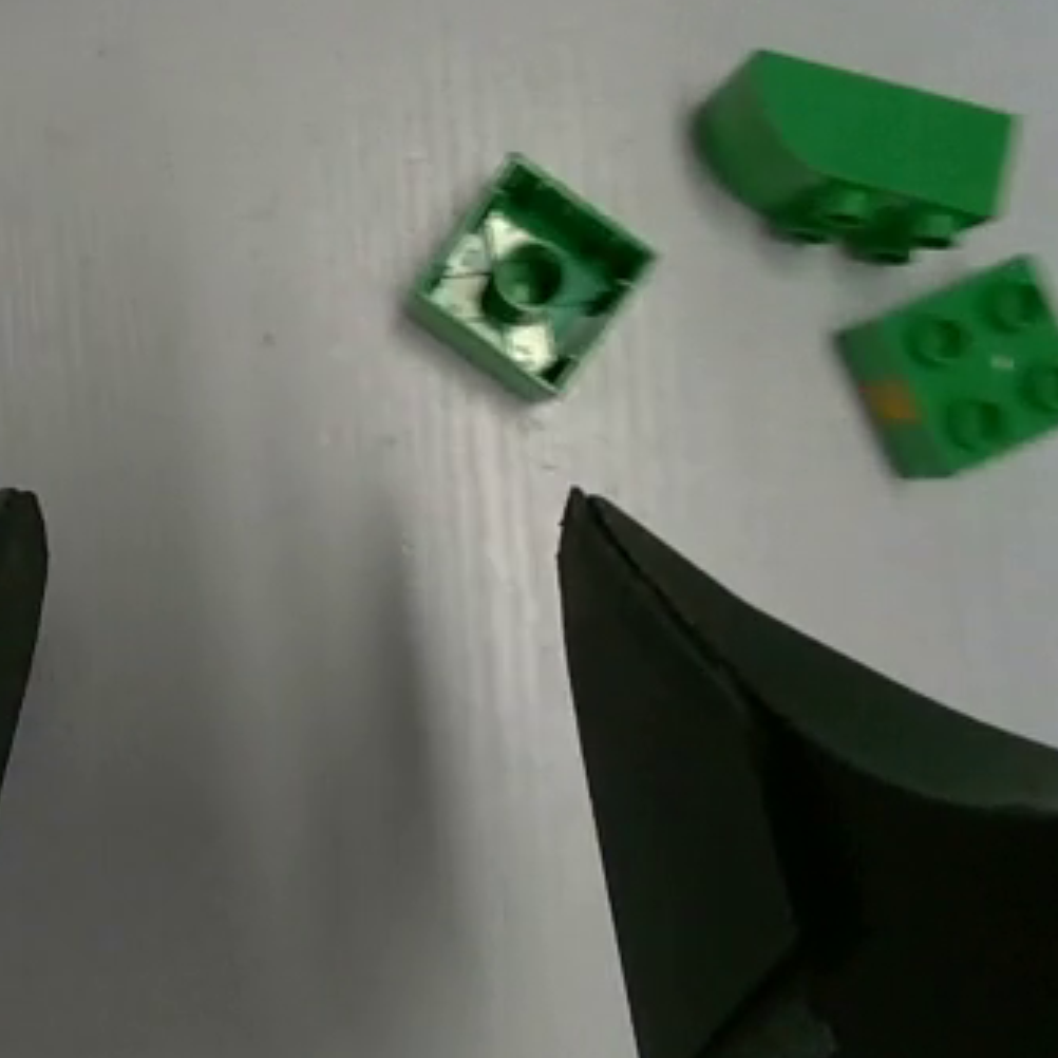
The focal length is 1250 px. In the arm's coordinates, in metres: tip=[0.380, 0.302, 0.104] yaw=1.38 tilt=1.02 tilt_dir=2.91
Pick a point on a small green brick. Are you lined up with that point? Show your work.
Small green brick: at (530, 274)
Going straight down, the gripper lands at: (289, 532)
Error right in the picture ~ 0.042 m
Error up in the picture ~ 0.046 m
Picture right, in the arm's axes = (cos(yaw), sin(yaw)) = (cos(1.38), sin(1.38)) = (0.190, 0.982)
Picture up, in the arm's axes = (-sin(yaw), cos(yaw)) = (-0.982, 0.190)
Move = error right * picture right + error up * picture up = 0.042 * (0.190, 0.982) + 0.046 * (-0.982, 0.190) = (-0.037, 0.050) m
Target = tip + move = (0.380, 0.302) + (-0.037, 0.050) = (0.343, 0.352) m
Distance to move = sqrt((-0.037)**2 + 0.050**2) = 0.062 m
Lined up (within 0.02 m)? 0.062 >= 0.02, so no
